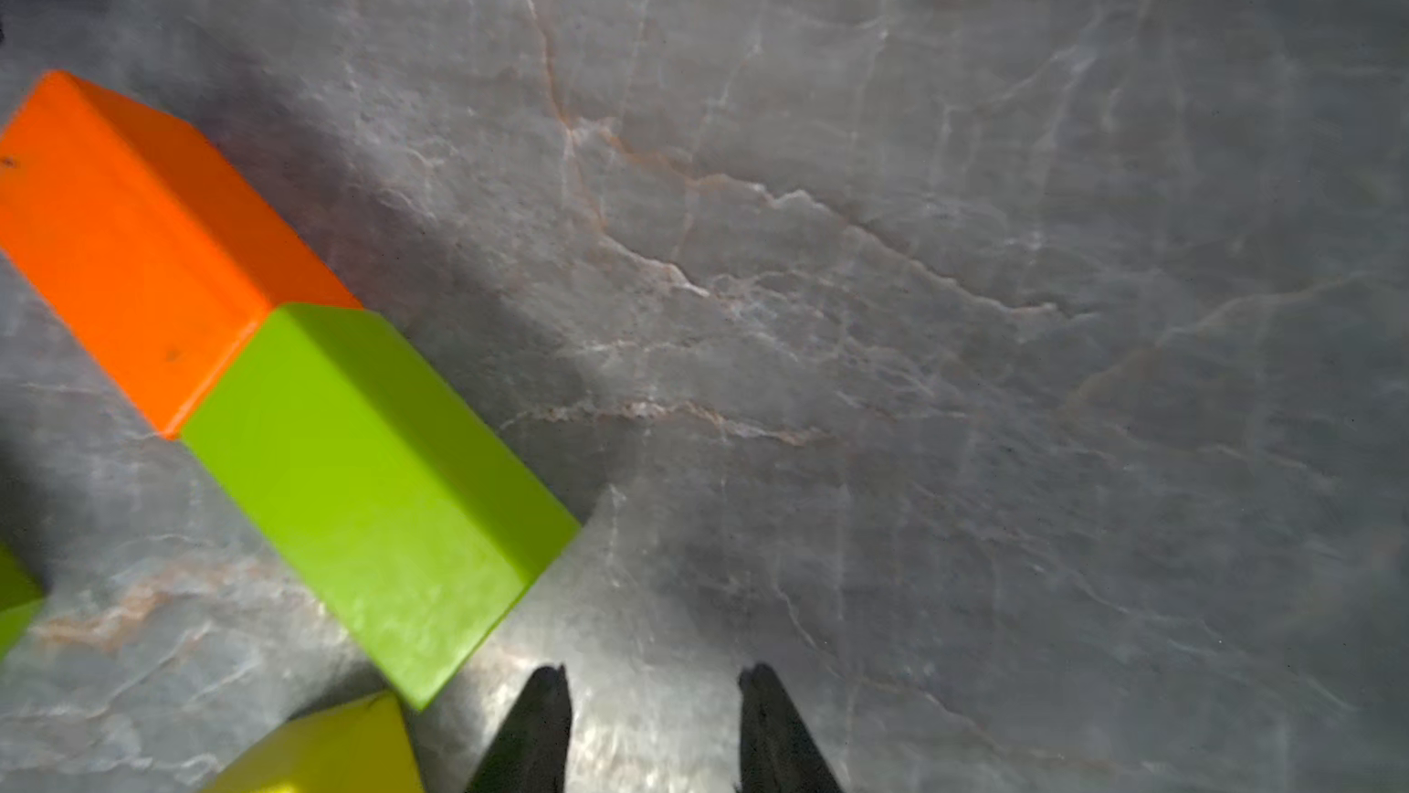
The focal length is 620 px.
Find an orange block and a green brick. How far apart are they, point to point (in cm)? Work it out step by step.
Orange block: at (126, 218), depth ≈ 10.4 cm
Green brick: at (352, 454), depth ≈ 9.8 cm
Gap across the image ≈ 5.5 cm
Depth gap = 10.4 - 9.8 = 0.6 cm
Distance = sqrt(gap across the image^2 + depth gap^2) = sqrt(5.5^2 + 0.6^2) = 5.5 cm
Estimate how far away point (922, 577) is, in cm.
11.7
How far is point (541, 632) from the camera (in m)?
0.126
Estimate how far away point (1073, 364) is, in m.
0.114
